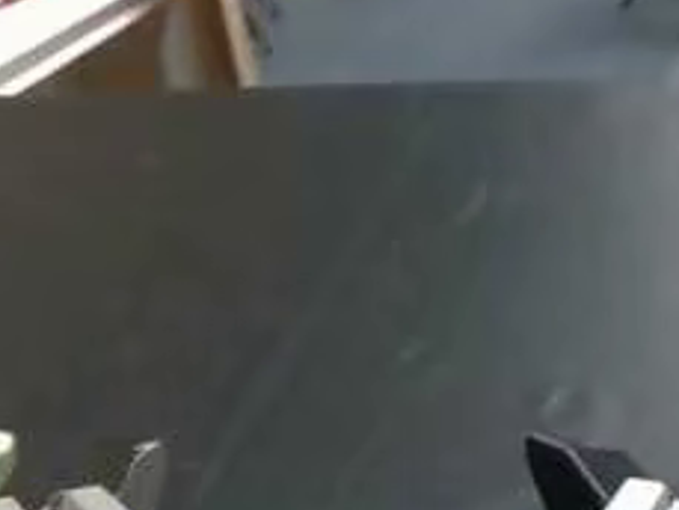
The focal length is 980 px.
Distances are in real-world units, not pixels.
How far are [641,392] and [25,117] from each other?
21.08 inches

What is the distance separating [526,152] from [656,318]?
0.562 feet

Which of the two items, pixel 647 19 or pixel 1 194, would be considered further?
pixel 647 19

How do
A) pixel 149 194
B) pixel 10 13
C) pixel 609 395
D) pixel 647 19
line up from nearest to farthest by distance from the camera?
pixel 609 395 → pixel 149 194 → pixel 10 13 → pixel 647 19

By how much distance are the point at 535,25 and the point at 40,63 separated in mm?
2579

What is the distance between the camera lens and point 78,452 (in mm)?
368

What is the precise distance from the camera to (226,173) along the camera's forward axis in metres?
0.572

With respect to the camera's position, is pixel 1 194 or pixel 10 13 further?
pixel 10 13

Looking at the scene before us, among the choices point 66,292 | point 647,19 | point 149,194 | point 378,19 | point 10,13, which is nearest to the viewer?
point 66,292

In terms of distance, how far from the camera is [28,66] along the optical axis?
3.300 feet

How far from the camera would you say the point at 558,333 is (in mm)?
387

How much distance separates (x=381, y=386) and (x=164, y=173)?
0.265 meters

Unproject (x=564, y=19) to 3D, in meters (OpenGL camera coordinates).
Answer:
(0.759, 0.800, -3.312)

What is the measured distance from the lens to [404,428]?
35.1cm

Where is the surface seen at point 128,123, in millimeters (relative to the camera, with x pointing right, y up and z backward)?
(-148, 93, -677)

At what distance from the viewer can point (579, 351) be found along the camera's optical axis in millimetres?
375

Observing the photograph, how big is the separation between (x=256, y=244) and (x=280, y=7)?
377.0 centimetres

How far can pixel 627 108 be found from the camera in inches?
22.15

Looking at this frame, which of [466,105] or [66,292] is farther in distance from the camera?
[466,105]

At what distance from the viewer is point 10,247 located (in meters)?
0.535

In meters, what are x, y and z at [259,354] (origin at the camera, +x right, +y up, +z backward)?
(-0.034, -0.041, -0.408)

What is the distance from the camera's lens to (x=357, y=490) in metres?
0.328

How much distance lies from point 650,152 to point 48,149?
38.9cm
